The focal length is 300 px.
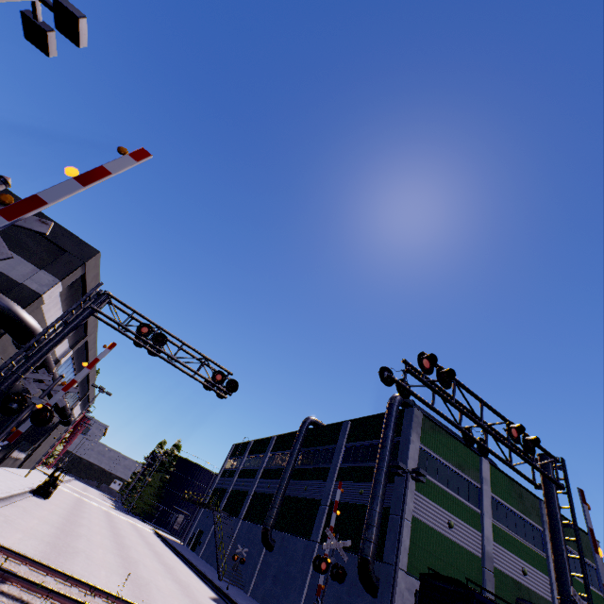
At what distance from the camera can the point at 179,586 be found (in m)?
17.9

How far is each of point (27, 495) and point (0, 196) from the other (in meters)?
27.8

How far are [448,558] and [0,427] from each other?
31.7 meters

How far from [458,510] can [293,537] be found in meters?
13.9

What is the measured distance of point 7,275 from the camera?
1391 centimetres

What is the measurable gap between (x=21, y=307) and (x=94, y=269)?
420cm

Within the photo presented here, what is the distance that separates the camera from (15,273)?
1411 cm

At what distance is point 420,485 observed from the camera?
20.9m

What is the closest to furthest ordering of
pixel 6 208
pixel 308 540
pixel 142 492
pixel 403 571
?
pixel 6 208 < pixel 403 571 < pixel 308 540 < pixel 142 492

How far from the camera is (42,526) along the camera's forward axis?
15.9m

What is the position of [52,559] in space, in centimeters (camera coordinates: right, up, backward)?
(-960, -989, -1161)

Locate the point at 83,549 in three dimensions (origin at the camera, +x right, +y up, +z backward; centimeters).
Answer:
(-1103, -1251, -1525)

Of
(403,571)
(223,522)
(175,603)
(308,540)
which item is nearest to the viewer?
(175,603)

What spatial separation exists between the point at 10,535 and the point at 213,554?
31384 mm

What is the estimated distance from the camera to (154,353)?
14992mm

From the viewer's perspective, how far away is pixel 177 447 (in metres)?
64.8

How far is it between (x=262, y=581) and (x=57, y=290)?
92.3ft

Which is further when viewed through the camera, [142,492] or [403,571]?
[142,492]

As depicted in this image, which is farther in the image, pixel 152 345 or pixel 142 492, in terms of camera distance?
pixel 142 492

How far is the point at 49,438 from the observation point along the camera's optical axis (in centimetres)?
3884

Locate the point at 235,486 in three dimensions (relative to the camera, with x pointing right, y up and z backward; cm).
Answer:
(-935, -2593, -4244)

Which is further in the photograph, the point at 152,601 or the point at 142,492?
the point at 142,492

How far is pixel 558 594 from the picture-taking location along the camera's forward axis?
29.9 feet
